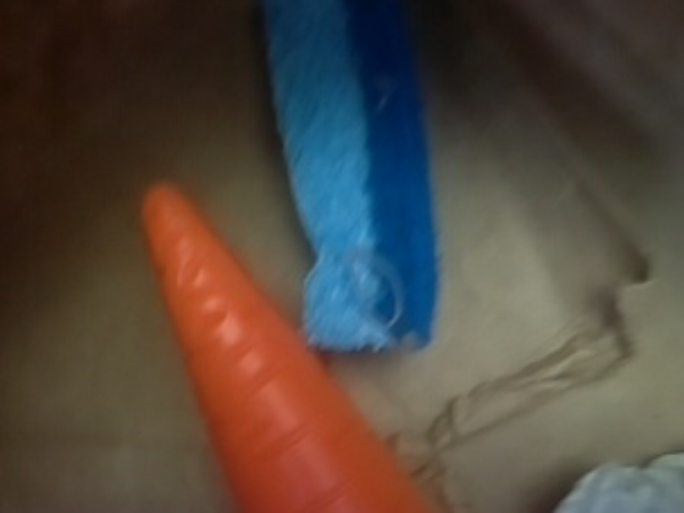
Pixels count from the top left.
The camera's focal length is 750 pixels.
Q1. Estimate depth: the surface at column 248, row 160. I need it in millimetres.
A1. roughly 136 millimetres

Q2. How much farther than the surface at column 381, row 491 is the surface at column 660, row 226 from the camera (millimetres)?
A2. roughly 24 millimetres

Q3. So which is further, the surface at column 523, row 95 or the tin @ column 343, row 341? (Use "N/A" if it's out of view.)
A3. N/A

